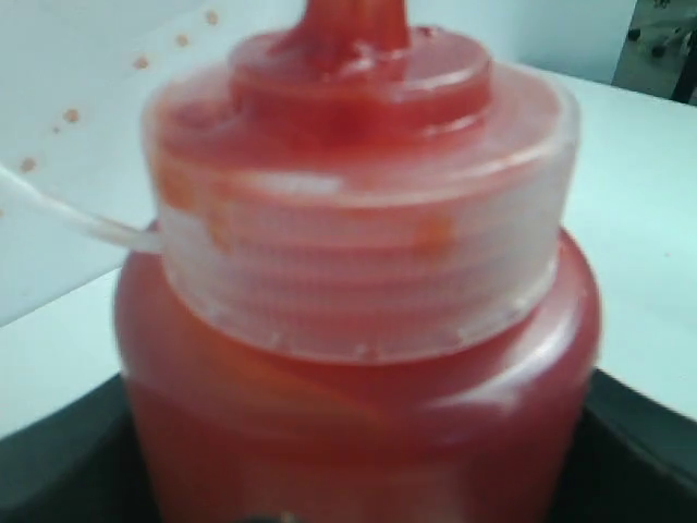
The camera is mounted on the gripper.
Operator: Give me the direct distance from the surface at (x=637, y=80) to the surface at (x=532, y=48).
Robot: 281.1 centimeters.
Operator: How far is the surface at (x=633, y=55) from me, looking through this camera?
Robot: 335.1 centimeters.
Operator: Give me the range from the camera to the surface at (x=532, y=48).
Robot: 61.6 centimeters.
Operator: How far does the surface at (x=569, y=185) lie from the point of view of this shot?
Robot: 39.9 centimeters.
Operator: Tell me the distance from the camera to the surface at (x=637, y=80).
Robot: 297.4 centimeters.
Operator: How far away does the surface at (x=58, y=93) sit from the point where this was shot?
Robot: 22.9 centimeters.
